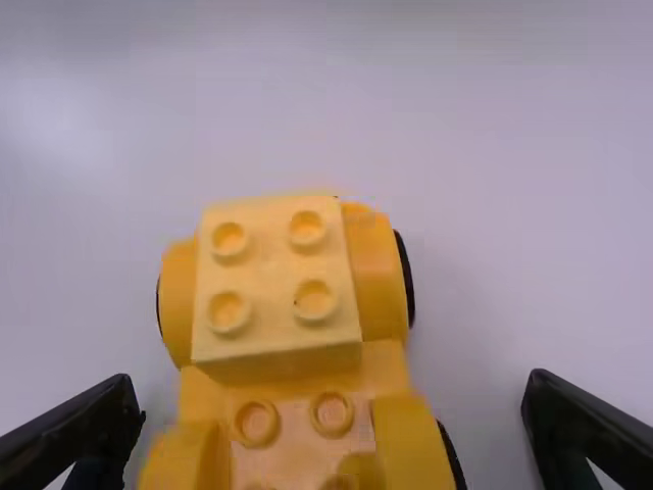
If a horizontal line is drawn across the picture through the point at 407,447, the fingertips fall above it.
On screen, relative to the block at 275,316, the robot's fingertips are lower.
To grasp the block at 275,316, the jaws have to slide left.
